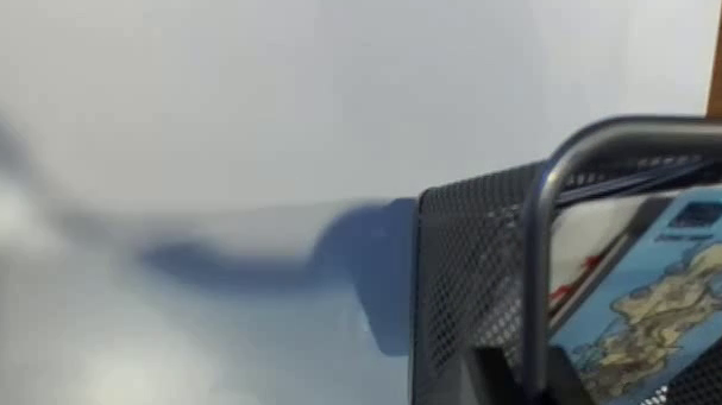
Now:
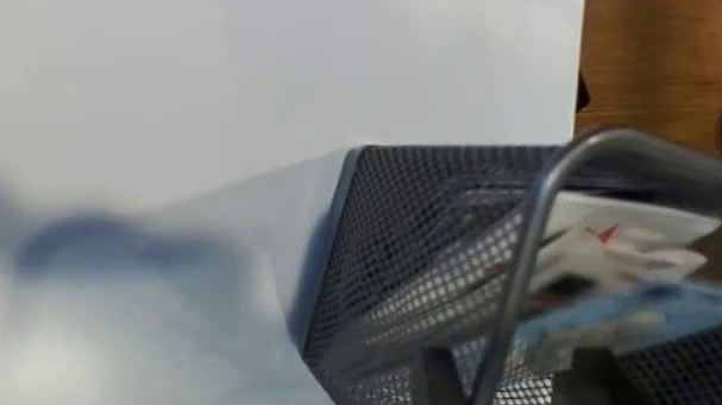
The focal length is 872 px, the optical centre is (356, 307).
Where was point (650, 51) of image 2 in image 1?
out of view
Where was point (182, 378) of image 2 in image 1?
[259, 397]
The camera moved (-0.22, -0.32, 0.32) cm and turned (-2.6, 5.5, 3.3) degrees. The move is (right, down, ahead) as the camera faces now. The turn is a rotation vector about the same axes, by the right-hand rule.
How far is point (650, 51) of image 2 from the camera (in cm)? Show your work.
Same point in image 1: out of view, so can't triangulate
Depth ≈ 118.5 cm
